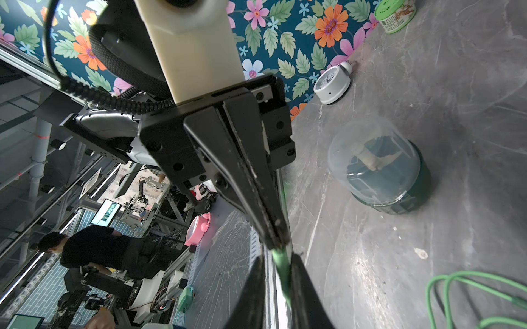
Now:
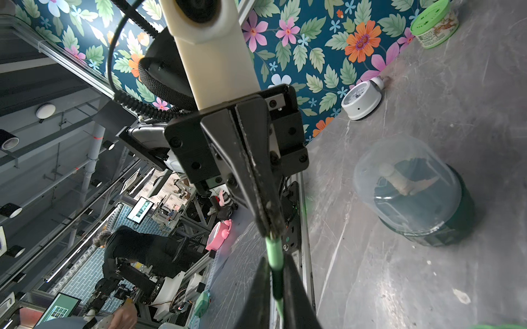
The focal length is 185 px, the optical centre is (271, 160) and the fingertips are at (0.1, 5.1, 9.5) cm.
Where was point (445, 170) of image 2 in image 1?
[407, 145]
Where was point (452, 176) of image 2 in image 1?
[412, 150]
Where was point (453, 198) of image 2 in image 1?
[413, 169]
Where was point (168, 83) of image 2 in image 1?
[132, 61]
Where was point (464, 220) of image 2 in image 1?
[423, 187]
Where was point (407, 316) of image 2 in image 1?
[378, 277]
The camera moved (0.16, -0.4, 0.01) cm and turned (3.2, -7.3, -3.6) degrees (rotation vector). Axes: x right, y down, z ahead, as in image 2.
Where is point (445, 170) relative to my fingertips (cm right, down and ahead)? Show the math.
Match in image 1: (407, 145)
Lens distortion: small
Corrected for the turn = (407, 145) rotated by (-3.2, 7.3, 3.6) degrees = (447, 165)
Shift in y = 165 - 170 = -5 px, too small to triangulate
Estimated depth ≈ 17.9 cm
Right of the camera = (x - centre x) × depth / focal length = (445 - 271) × 17.9 / 185 = 16.8 cm
Down from the camera = (y - centre y) × depth / focal length = (170 - 160) × 17.9 / 185 = 1.0 cm
From the fingertips = (right, down, depth) - fingertips = (16.8, 1.0, 17.9) - (0.1, 5.1, 9.5) = (16.7, -4.1, 8.4) cm
Would the fingertips close on that exact spot? no
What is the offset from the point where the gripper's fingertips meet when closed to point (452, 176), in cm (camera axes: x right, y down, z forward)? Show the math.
Match in image 1: (412, 150)
Lens distortion: small
Corrected for the turn = (412, 150) rotated by (-3.2, 7.3, 3.6) degrees = (454, 170)
Shift in y = 170 - 176 = -6 px, too small to triangulate
Estimated depth ≈ 17.9 cm
Right of the camera = (x - centre x) × depth / focal length = (452 - 271) × 17.9 / 185 = 17.5 cm
Down from the camera = (y - centre y) × depth / focal length = (176 - 160) × 17.9 / 185 = 1.5 cm
From the fingertips = (right, down, depth) - fingertips = (17.5, 1.5, 17.9) - (0.1, 5.1, 9.5) = (17.4, -3.6, 8.4) cm
Would the fingertips close on that exact spot? no
